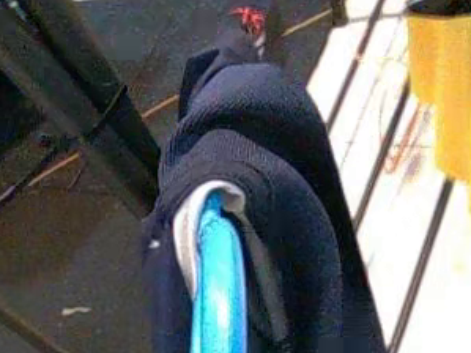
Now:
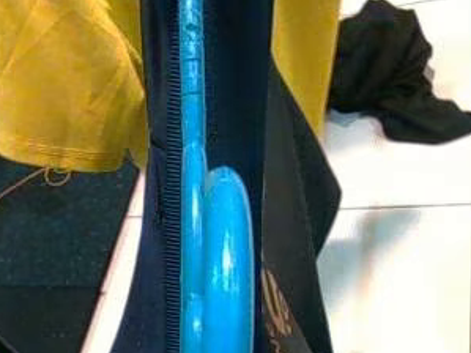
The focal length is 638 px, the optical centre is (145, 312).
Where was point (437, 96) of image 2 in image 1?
out of view
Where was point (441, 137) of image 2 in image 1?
out of view
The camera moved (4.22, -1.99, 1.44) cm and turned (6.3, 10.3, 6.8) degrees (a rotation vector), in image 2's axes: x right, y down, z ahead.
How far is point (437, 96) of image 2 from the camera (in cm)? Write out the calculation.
In image 1: out of view, so can't triangulate
Depth ≈ 123.2 cm
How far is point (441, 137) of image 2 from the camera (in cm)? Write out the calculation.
In image 1: out of view, so can't triangulate
Depth ≈ 117.4 cm
